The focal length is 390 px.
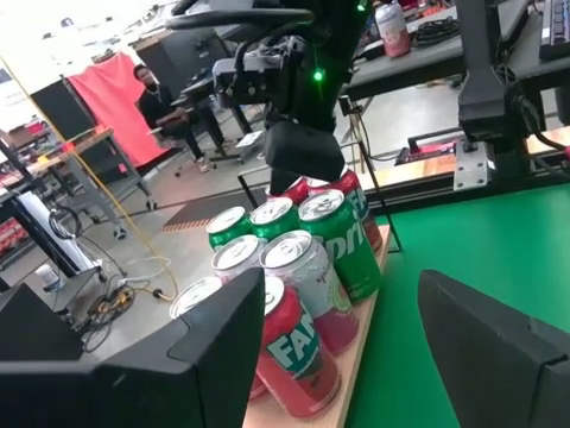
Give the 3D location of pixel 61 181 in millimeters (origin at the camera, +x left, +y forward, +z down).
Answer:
(2455, 4350, -358)

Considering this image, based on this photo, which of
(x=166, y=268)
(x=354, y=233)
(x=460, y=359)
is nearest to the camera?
(x=460, y=359)

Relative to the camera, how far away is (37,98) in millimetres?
4600

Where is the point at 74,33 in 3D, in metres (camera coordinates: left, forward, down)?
(2.627, 4.937, -2.248)

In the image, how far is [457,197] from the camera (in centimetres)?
58.9

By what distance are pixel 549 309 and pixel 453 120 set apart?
2.84 m

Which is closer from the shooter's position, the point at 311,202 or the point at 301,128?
the point at 301,128

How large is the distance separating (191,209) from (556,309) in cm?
359.0

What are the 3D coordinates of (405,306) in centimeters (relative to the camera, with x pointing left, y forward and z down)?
(-14.8, 46.1, 11.2)

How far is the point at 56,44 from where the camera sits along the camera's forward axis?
4.89 m

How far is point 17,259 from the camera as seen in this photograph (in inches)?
184.16

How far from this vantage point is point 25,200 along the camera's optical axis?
301.0 centimetres

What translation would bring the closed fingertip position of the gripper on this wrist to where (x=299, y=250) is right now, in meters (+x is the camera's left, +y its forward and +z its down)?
(0.003, 0.243, 0.013)

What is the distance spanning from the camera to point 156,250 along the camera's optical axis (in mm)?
3334

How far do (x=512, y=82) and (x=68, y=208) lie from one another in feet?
10.93

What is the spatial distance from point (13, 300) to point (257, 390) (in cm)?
233.3

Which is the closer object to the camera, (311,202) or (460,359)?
(460,359)

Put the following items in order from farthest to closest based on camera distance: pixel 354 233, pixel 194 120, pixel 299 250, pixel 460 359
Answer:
pixel 194 120, pixel 354 233, pixel 299 250, pixel 460 359

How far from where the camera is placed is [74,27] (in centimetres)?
492.7

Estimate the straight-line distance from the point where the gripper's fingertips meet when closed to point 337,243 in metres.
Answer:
0.29

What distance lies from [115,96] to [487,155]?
213.26 inches

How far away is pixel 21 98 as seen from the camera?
15.951 ft

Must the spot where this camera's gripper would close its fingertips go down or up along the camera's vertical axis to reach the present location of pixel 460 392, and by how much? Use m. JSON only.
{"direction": "down", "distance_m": 0.019}

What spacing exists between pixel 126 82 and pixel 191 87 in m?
1.62

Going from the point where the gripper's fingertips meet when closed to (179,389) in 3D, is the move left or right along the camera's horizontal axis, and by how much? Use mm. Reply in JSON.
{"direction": "left", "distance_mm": 31}

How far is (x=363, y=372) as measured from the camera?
41.0 cm

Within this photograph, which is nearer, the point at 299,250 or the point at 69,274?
the point at 299,250
